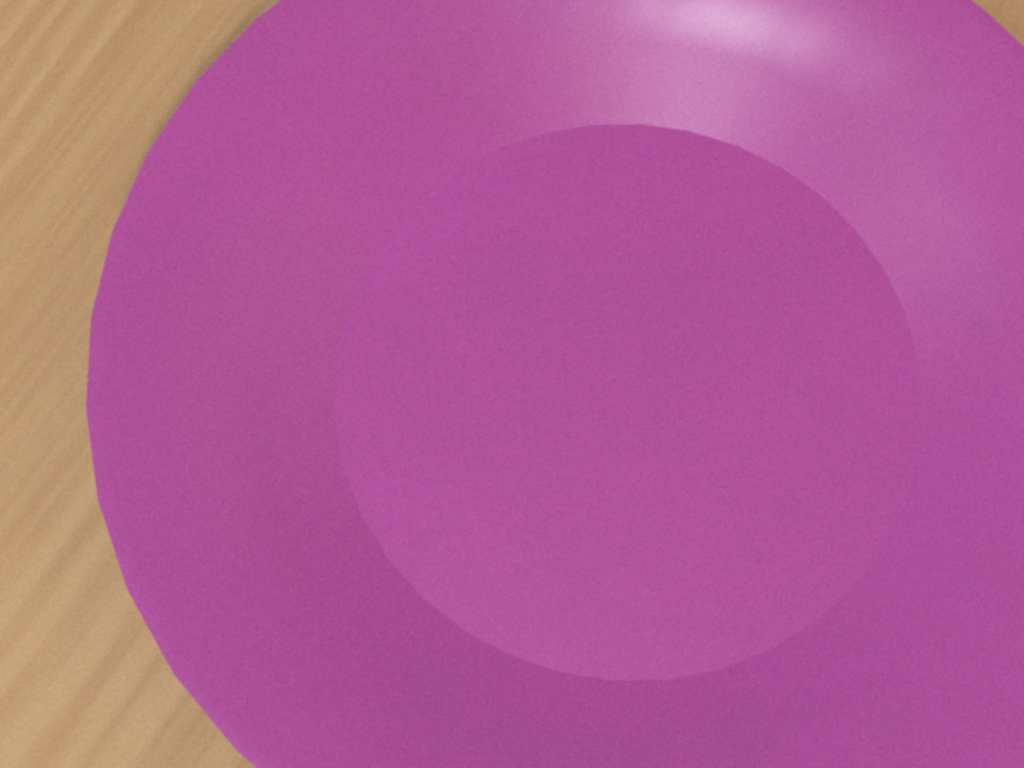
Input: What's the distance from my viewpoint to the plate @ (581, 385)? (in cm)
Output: 32.4
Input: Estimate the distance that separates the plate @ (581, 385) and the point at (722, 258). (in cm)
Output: 3.5
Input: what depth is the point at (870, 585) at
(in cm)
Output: 31.1
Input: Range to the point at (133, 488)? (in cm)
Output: 30.0
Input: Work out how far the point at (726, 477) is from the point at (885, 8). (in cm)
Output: 8.9
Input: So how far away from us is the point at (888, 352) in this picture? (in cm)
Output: 32.6
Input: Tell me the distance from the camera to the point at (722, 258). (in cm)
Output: 33.2
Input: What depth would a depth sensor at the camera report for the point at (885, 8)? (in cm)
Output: 33.2
